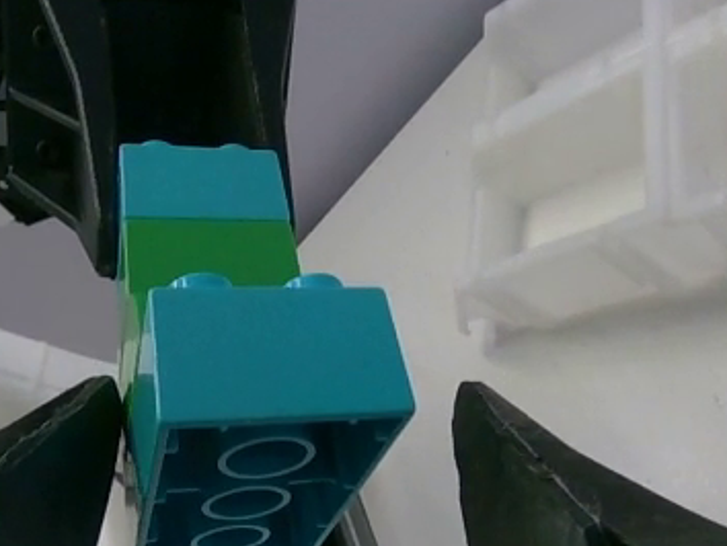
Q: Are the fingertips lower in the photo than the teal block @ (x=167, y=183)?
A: Yes.
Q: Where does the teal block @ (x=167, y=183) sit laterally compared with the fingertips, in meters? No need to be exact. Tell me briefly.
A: Measured left/right from the fingertips, the teal block @ (x=167, y=183) sits 0.02 m left.
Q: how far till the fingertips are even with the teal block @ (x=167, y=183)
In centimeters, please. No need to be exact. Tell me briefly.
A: Looking down the gripper's axis, the fingertips are behind the teal block @ (x=167, y=183) by 3 cm.
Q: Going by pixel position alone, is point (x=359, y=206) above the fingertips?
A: Yes.
